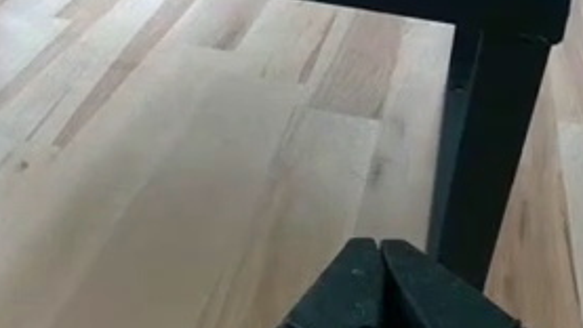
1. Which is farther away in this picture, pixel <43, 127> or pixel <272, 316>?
My answer is pixel <43, 127>.
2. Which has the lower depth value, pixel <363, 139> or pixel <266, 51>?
I'd say pixel <363, 139>.
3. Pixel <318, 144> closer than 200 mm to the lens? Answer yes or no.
No.
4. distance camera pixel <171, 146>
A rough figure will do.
Pixel <171, 146> sits about 320 mm away.
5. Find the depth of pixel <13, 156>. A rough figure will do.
Looks like 306 mm.
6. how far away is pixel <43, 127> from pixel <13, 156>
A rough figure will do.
Straight line: 25 mm.
